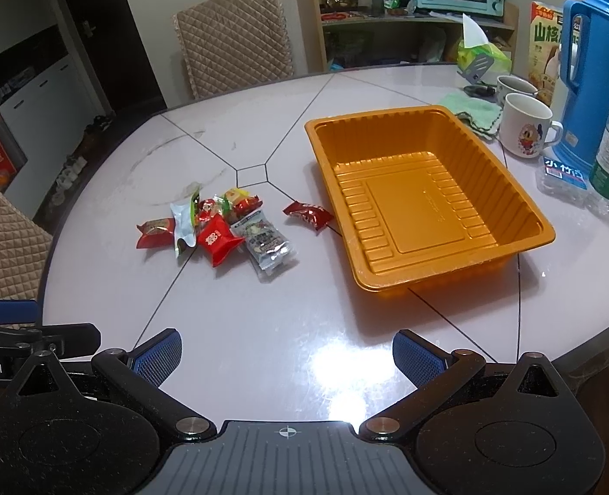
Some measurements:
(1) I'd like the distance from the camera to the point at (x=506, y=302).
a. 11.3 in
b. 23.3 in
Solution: a
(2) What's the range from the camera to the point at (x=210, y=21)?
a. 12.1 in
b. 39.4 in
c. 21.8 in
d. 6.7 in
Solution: b
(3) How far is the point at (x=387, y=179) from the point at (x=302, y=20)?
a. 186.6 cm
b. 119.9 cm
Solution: b
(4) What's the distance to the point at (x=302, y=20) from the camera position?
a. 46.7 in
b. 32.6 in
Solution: a
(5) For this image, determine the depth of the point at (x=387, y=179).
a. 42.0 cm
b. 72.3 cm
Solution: a
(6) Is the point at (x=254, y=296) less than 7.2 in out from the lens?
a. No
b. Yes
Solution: a
